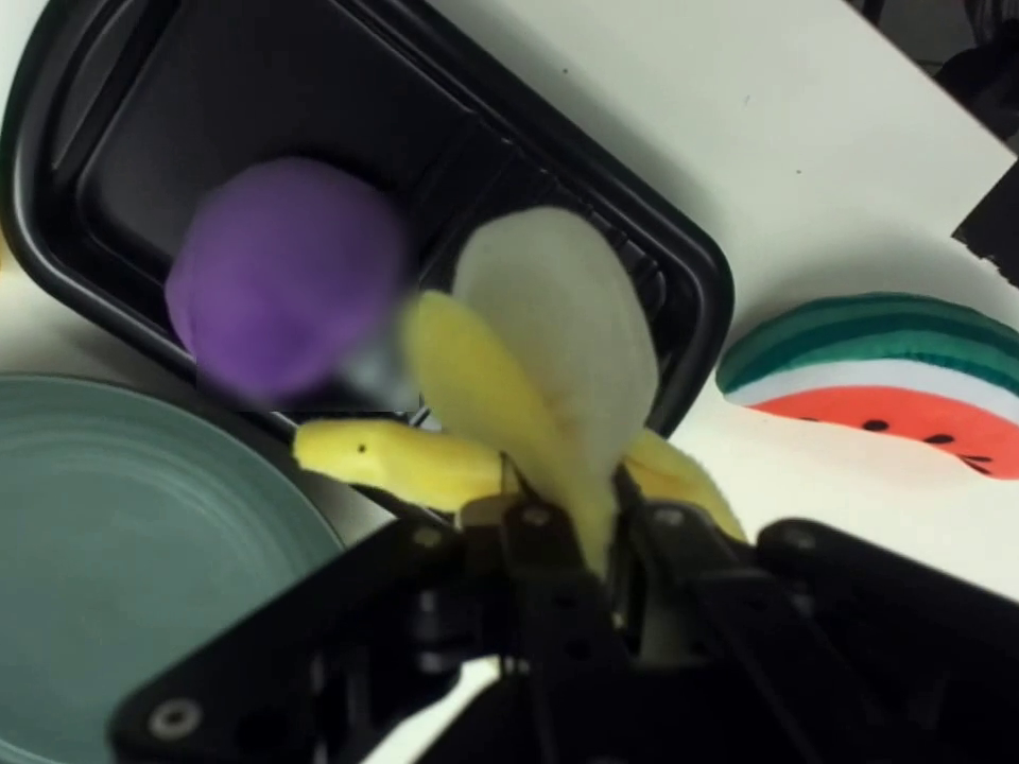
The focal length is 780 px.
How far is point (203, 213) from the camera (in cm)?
24.8
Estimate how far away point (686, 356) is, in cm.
27.6
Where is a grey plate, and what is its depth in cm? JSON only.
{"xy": [28, 532], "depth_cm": 33.7}
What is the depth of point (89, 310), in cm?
27.8
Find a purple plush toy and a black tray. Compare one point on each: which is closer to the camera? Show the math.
Purple plush toy: pixel (287, 279), depth ≈ 23.8 cm
Black tray: pixel (174, 88), depth ≈ 26.9 cm
Comparison: 23.8 < 26.9
Answer: purple plush toy
